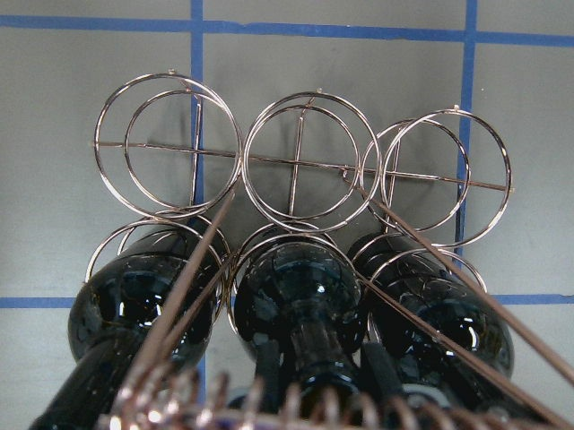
I want to know how far pixel (499, 25) is from pixel (503, 252). Give it in mm. Digits only. 205
I want to know how far pixel (550, 244) is from pixel (384, 323). Give it in mm. Digits only. 244
I want to know how far pixel (371, 254) is from pixel (317, 392). Give it in mm. Digits only. 198
Is pixel (503, 252) more in the foreground than pixel (317, 392)? Yes or no? no
